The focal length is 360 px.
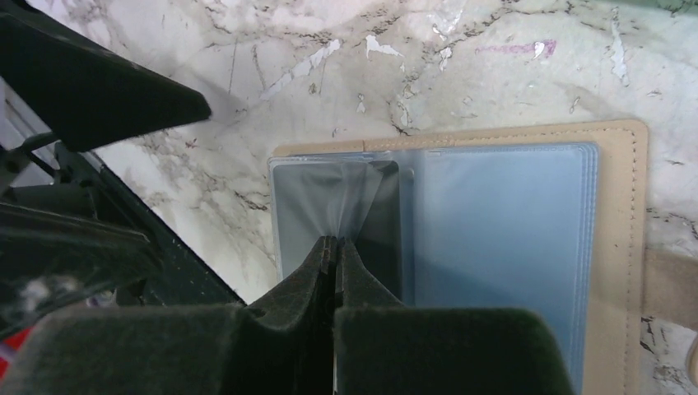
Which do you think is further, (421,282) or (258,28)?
(258,28)

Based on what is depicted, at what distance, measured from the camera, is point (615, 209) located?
4.53 inches

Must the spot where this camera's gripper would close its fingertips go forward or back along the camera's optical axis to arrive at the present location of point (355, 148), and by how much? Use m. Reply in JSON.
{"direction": "forward", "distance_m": 0.020}

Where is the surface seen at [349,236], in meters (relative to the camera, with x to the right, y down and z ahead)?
(-0.001, 0.015, 0.147)

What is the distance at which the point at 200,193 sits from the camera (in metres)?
0.25

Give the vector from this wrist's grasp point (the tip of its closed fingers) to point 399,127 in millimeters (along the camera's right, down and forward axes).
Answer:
(26, -50, 6)

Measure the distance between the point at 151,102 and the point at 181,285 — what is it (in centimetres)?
16.9

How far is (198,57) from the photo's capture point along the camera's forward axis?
0.752 feet

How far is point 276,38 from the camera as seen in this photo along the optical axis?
0.19 meters

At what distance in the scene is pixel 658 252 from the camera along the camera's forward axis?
0.11 m

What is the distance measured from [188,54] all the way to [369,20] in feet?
0.46

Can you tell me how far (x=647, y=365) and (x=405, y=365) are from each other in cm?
13.3

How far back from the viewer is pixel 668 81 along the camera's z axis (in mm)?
104

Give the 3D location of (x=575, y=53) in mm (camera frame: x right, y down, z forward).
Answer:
(73, -48, 115)

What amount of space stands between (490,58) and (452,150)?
0.04 m

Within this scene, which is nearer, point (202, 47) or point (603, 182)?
point (603, 182)

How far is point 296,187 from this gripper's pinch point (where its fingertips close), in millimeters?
30

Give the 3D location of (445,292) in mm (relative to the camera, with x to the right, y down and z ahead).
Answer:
(38, 37, 142)

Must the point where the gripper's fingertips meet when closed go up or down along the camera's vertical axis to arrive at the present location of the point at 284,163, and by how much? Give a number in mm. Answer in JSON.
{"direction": "up", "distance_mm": 34}

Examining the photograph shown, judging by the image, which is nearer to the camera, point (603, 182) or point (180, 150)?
point (603, 182)

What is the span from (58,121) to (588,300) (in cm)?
23.4

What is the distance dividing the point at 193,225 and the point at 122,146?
0.386 ft

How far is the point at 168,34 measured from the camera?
24.5cm

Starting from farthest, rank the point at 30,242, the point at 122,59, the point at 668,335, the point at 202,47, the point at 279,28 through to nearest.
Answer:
the point at 202,47 → the point at 279,28 → the point at 122,59 → the point at 668,335 → the point at 30,242

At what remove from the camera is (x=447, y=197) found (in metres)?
0.14

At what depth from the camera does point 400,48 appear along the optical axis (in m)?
0.15

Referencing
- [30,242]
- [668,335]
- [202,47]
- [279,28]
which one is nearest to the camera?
[30,242]
